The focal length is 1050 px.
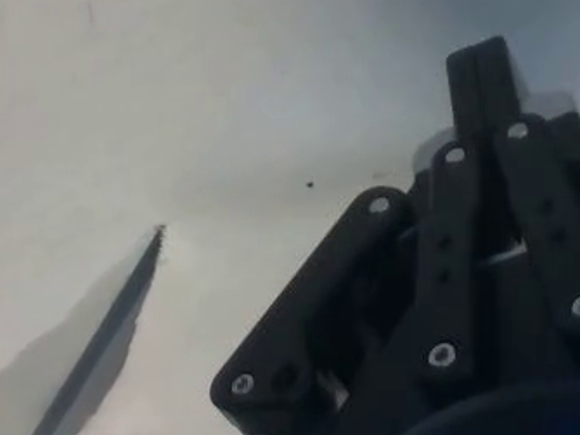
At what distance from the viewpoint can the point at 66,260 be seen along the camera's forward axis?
1.545 feet

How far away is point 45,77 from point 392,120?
154mm

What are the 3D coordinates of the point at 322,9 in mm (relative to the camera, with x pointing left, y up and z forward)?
(-14, 88, 450)

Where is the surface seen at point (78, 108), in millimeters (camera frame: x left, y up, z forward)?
(86, 45, 441)

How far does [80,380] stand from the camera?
1.642 ft

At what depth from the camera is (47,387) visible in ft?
1.63

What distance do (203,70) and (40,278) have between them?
0.12m

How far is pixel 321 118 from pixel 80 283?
0.13 metres

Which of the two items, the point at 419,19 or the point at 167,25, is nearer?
the point at 167,25

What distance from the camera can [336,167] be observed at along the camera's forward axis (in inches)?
19.15

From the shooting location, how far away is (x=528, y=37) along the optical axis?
1.585ft

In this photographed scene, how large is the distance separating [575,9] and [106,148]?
0.729ft

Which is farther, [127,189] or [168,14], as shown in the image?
[127,189]

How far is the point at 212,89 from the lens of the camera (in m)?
0.45

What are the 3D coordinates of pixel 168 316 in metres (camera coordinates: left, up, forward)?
(0.056, -0.046, 0.493)

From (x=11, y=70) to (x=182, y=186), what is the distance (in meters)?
0.09

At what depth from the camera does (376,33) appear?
0.46 metres

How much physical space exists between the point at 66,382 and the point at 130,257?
7.0cm

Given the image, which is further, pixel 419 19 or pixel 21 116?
pixel 419 19

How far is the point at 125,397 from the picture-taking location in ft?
1.65

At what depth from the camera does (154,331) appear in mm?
493
